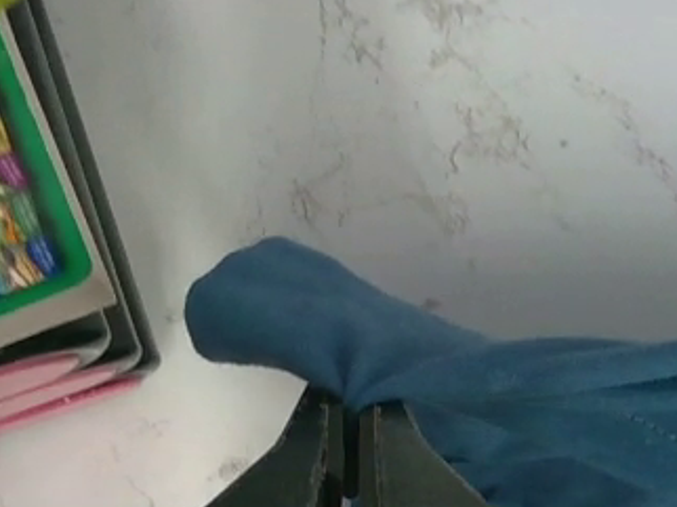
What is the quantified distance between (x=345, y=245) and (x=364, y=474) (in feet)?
0.91

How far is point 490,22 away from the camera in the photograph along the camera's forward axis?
0.40 metres

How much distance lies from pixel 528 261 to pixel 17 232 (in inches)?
10.62

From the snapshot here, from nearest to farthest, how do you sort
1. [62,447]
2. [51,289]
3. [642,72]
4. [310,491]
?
1. [310,491]
2. [51,289]
3. [62,447]
4. [642,72]

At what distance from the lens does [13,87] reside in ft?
0.54

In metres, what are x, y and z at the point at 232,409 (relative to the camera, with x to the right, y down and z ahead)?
(-0.046, 0.068, 0.356)

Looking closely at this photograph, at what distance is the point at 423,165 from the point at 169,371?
14.8 centimetres

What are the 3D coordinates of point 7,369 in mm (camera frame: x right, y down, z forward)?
(-76, 27, 189)

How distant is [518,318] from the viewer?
0.38 metres

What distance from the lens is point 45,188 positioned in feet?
0.53

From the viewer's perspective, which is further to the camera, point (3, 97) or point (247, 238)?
point (247, 238)

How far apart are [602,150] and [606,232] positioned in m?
0.04

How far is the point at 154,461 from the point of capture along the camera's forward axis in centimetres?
34.9

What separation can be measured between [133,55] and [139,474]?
187 mm

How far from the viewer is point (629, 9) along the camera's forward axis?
1.350 feet

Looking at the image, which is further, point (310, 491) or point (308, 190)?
point (308, 190)

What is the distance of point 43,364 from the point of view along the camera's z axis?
0.20 metres

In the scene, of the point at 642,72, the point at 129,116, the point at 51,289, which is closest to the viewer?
the point at 51,289

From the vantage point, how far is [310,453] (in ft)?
0.34

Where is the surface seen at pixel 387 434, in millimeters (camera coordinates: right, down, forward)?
(7, 25, 112)

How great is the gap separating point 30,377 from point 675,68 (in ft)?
1.11

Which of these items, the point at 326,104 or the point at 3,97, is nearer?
the point at 3,97

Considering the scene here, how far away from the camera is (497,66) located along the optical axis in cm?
39.9
